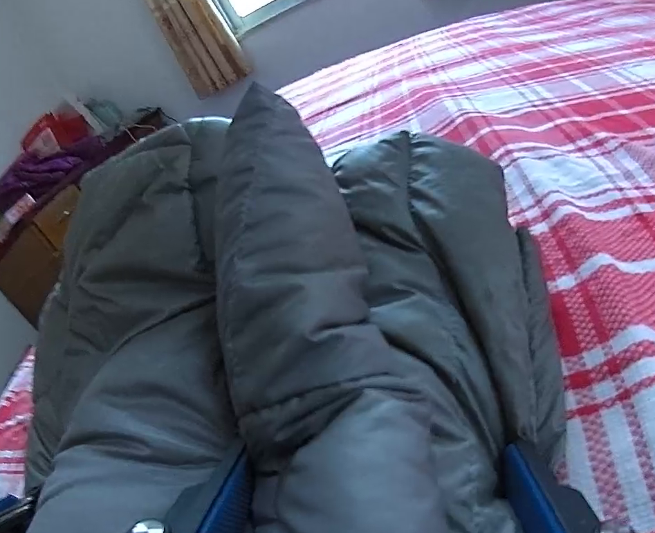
**Question:** What's the depth to point x=389, y=210, in cm? No need to be exact. Leave out the unit.
**Answer:** 13

**Question:** Give a pixel on the grey puffer jacket, and its distance along the optical axis in cm.
**Answer:** x=334, y=392, 9 centimetres

**Question:** Would you say point x=368, y=519 lies more than 5 centimetres from where the camera is? True or false?
**Answer:** true

